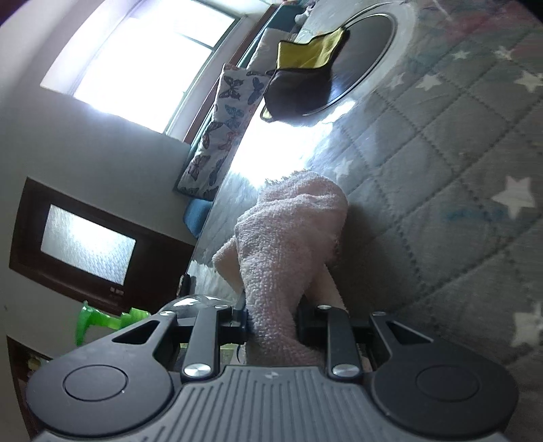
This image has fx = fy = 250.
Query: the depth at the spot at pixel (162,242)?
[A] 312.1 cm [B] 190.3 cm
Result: [B] 190.3 cm
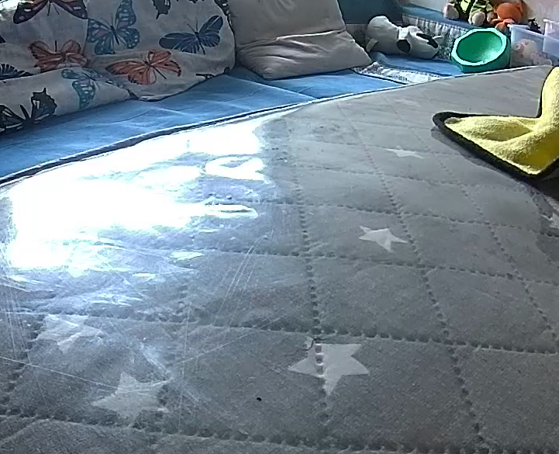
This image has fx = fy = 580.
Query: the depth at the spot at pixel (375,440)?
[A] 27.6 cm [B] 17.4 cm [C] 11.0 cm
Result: [B] 17.4 cm
